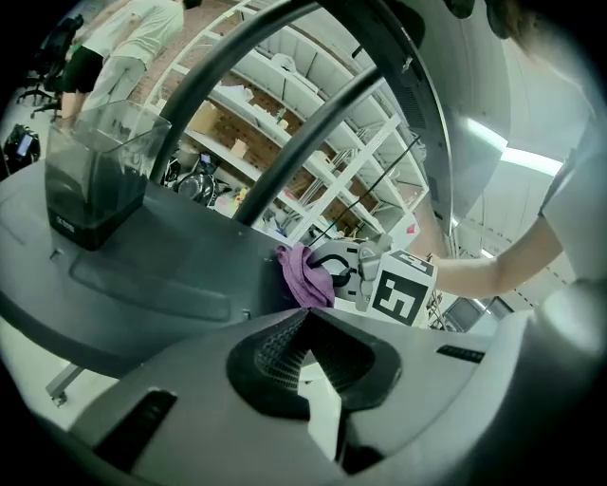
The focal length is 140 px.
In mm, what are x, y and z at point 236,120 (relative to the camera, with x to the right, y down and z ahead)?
(-823, -1443, 1343)

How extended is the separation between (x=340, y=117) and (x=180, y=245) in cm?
32.6

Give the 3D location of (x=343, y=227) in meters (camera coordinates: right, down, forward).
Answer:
(0.611, -0.181, 2.180)

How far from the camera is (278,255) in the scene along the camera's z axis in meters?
0.267

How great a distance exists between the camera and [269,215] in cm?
178.3

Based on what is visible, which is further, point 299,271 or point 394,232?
point 394,232

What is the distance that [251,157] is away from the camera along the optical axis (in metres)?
1.603

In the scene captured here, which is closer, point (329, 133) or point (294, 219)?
point (329, 133)

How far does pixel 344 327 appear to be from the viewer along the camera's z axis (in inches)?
3.00

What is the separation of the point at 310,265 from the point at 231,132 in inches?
78.78

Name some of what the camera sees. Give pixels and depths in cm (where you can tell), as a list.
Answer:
- cloth (303, 276): 21.7 cm
- dark clear box (96, 181)

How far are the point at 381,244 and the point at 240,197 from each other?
150.1 cm

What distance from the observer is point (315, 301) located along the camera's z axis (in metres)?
0.206

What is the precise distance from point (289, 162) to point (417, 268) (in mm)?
257

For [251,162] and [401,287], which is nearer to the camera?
[401,287]

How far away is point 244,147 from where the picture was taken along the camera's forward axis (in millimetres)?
1140

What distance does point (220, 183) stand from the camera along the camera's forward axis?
1458mm

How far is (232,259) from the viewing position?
0.596ft
